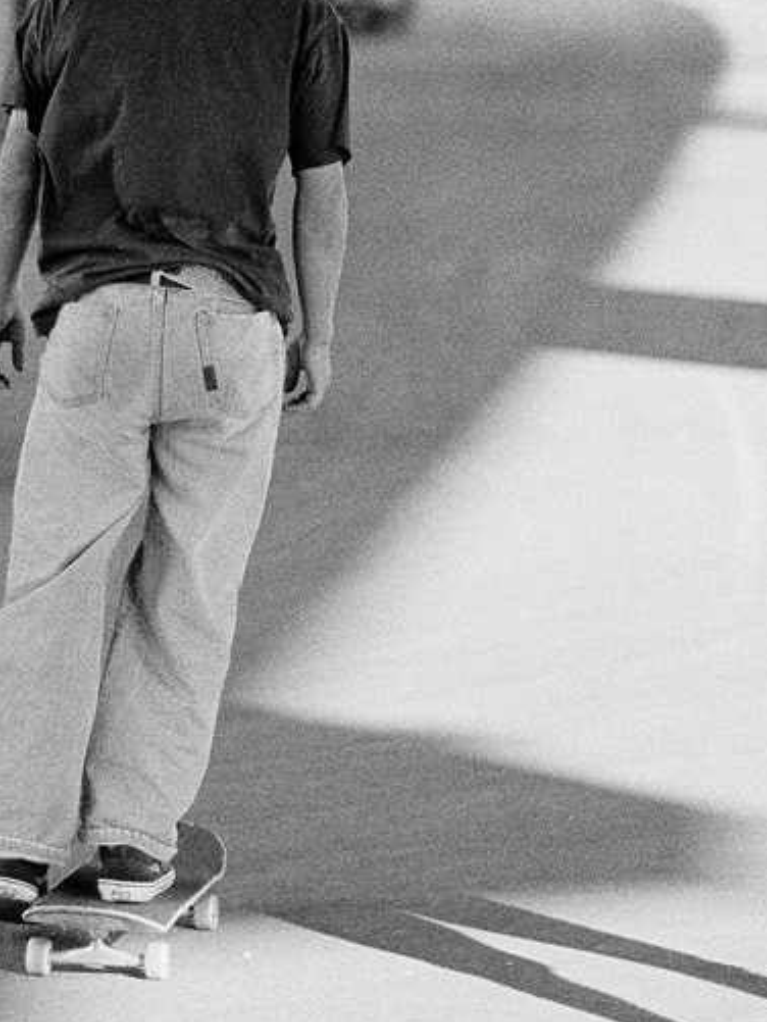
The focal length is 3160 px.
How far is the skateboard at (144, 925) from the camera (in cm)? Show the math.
Edge pixels: (24, 968), (225, 877)
Real size ≈ 39.9 cm
Size in the image = √((225 − 24)² + (968 − 877)²) = 221 px
Depth = focal length × real size ÷ size in the image = 3160 × 39.9 ÷ 221 = 570.5 cm
